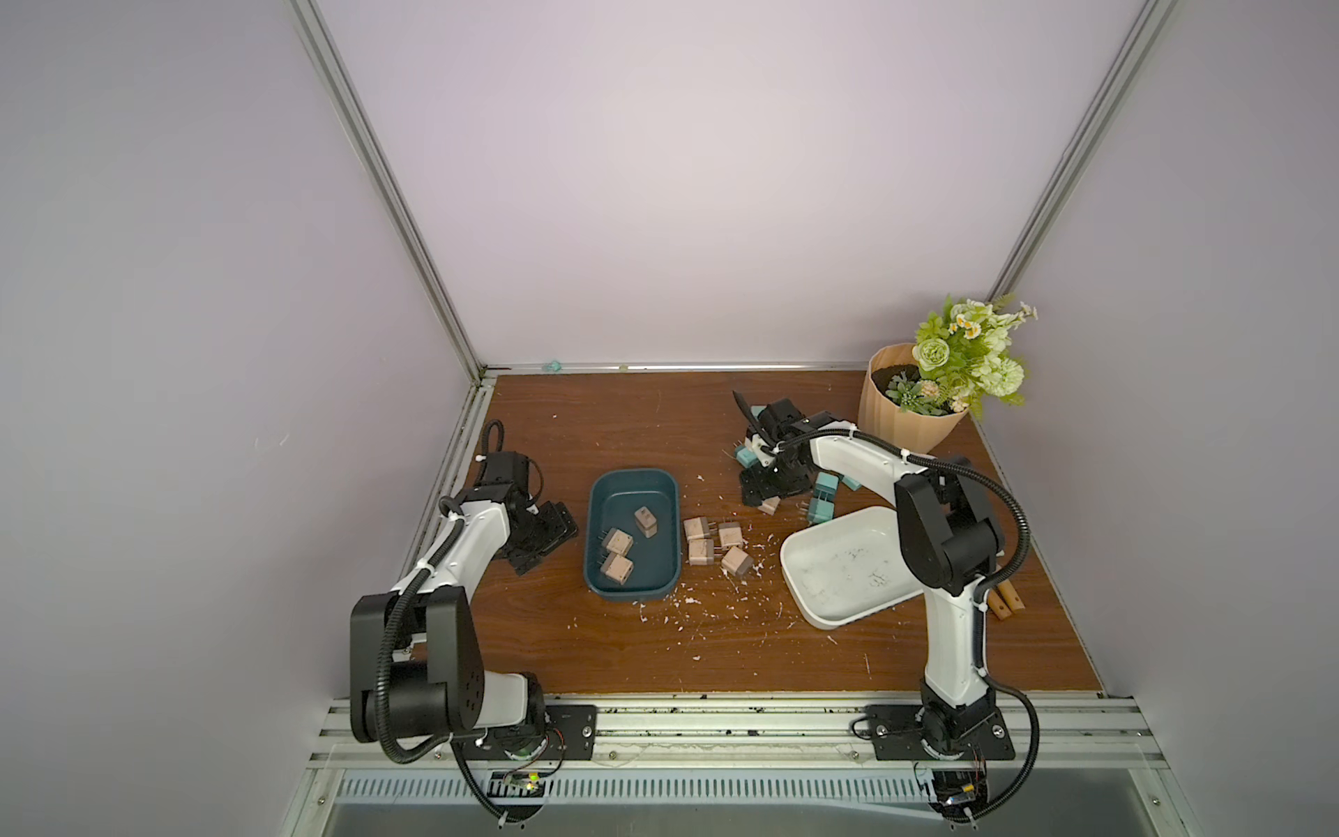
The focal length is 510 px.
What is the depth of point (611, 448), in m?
1.092
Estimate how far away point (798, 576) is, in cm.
90.2
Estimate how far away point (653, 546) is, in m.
0.936
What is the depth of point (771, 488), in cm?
88.4
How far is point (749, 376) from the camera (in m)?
1.227
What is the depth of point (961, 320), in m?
0.840
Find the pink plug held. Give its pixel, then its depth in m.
(617, 540), 0.916 m
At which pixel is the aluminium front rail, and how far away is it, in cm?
(1078, 734), 75.7 cm
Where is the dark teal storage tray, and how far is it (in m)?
(616, 496), 0.995 m
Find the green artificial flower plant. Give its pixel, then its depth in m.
(960, 353), 0.871 m
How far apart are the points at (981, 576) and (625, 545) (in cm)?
56.3
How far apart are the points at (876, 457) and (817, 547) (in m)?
0.359
